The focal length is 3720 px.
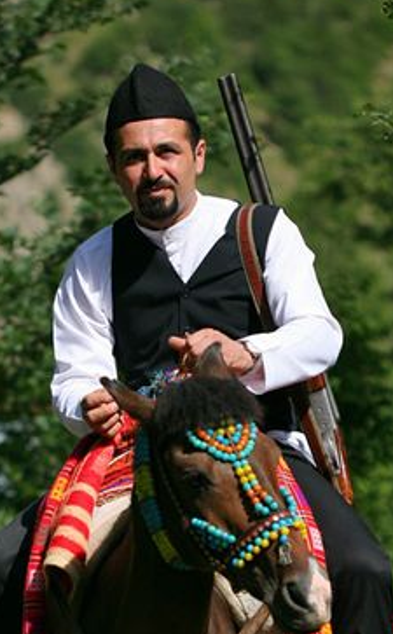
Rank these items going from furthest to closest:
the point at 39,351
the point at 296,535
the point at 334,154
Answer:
the point at 334,154
the point at 39,351
the point at 296,535

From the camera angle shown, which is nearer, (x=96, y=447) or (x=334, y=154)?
(x=96, y=447)

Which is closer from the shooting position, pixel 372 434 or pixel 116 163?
pixel 116 163

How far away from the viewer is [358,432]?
25.4m

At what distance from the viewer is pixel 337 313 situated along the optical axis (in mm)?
25232

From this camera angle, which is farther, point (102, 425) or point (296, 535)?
point (102, 425)

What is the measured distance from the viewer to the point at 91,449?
11.7m

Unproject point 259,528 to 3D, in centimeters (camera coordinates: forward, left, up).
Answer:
(925, -16, -53)

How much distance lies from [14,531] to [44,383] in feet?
35.6

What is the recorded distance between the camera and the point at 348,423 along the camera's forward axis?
25.4 metres

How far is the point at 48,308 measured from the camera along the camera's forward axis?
23316mm

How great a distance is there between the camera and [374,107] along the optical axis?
13.2m

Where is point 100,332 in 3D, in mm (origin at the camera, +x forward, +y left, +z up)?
(12241, 316, -52)

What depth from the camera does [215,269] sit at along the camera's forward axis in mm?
12067

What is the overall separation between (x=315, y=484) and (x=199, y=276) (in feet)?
2.55

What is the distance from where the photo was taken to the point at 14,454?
23.6m

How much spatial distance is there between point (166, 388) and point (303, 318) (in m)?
2.03

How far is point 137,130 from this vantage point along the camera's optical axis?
11.9m

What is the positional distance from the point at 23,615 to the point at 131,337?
1070 mm

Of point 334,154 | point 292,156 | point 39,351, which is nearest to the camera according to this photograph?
point 39,351

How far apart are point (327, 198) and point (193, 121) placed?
2926 cm

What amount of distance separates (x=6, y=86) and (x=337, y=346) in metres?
13.1

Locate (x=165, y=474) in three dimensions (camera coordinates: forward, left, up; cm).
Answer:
(970, 8, -41)
